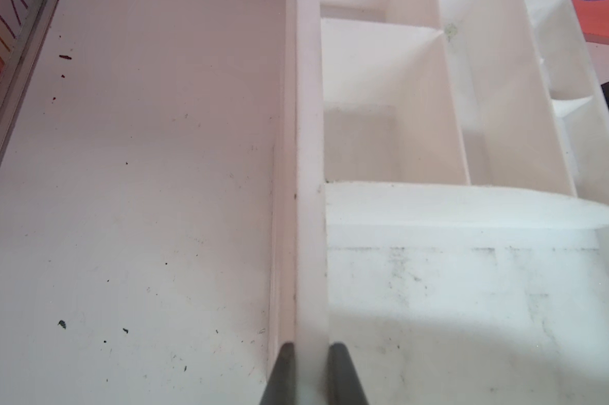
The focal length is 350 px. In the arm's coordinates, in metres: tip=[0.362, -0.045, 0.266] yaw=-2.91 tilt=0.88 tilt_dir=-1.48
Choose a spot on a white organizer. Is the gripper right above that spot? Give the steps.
White organizer: at (465, 255)
Spot straight below the gripper: (311, 364)
Gap right in the picture ≈ 0.083 m
Gap up in the picture ≈ 0.038 m
Picture right, in the arm's axes = (cos(yaw), sin(yaw)) = (cos(-2.91), sin(-2.91)) = (-0.973, -0.230)
Picture up, in the arm's axes = (-sin(yaw), cos(yaw)) = (0.230, -0.973)
Move = gap right × picture right + gap up × picture up = 0.083 × (-0.973, -0.230) + 0.038 × (0.230, -0.973) = (-0.072, -0.056) m
Target = tip + move = (0.362, -0.045) + (-0.072, -0.056) = (0.290, -0.101) m
Length of the move = √((-0.072)² + (-0.056)²) = 0.091 m
Lined up (within 0.02 m)? 0.091 ≥ 0.02, so no
